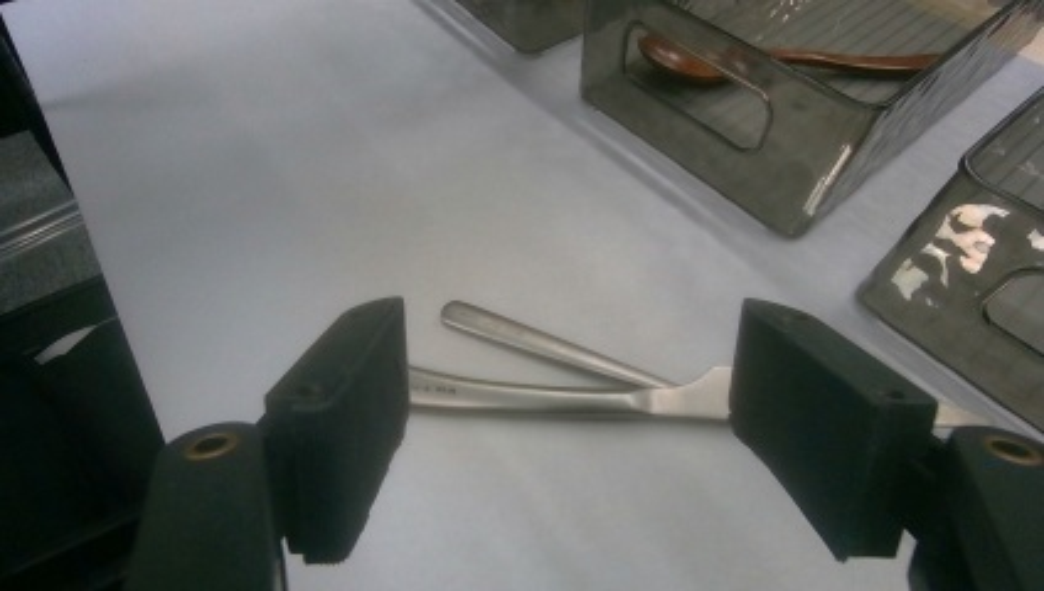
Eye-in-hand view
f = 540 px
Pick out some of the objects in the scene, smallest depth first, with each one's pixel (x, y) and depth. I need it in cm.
1. gray wire mesh basket: [963, 284], 18.9 cm
2. silver metal knife: [707, 397], 20.8 cm
3. gray wire mesh basket: [786, 144], 22.0 cm
4. brown wooden spoon: [663, 52], 30.5 cm

